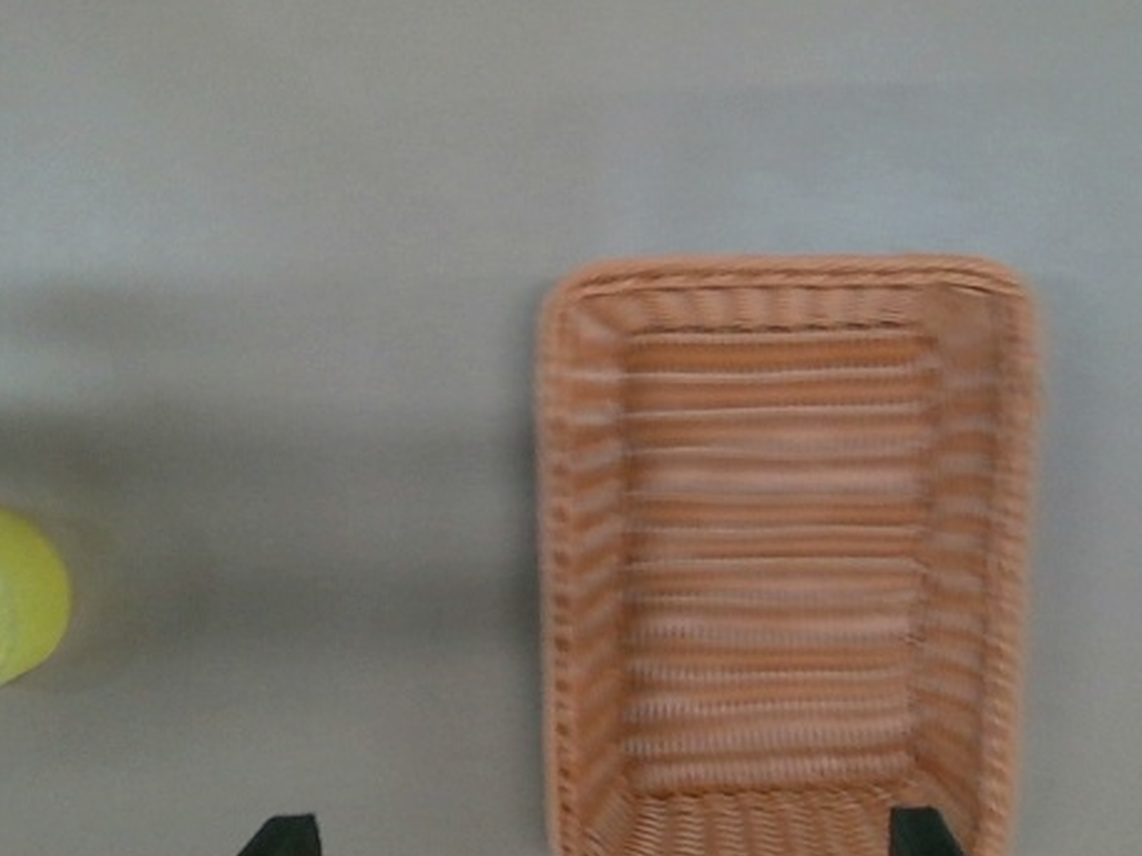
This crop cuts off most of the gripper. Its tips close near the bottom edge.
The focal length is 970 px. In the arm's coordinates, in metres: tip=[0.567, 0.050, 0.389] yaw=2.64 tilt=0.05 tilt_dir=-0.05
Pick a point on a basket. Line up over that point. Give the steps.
Basket: at (782, 441)
Spot straight below the gripper: (672, 491)
Error right in the picture ≈ 0.060 m
Error up in the picture ≈ 0.027 m
Picture right, in the arm's axes = (cos(yaw), sin(yaw)) = (cos(2.64), sin(2.64)) = (-0.877, 0.481)
Picture up, in the arm's axes = (-sin(yaw), cos(yaw)) = (-0.481, -0.877)
Move = error right × picture right + error up × picture up = 0.060 × (-0.877, 0.481) + 0.027 × (-0.481, -0.877) = (-0.066, 0.005) m
Goal = tip + move = (0.567, 0.050) + (-0.066, 0.005) = (0.501, 0.055) m
Length of the move = √((-0.066)² + 0.005²) = 0.066 m
Lined up already (within 0.02 m)? 0.066 ≥ 0.02, so no
